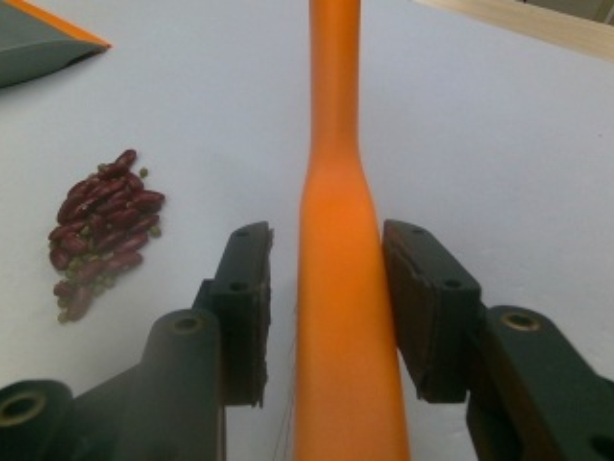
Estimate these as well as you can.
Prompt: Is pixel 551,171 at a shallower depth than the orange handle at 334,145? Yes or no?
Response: no

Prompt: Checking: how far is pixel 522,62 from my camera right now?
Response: 11.2 inches

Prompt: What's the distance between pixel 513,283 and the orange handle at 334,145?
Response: 4.4 inches

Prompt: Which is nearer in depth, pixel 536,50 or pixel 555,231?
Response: pixel 555,231

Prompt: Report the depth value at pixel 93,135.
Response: 9.5 inches

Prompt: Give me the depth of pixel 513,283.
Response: 7.1 inches

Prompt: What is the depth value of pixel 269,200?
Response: 8.2 inches

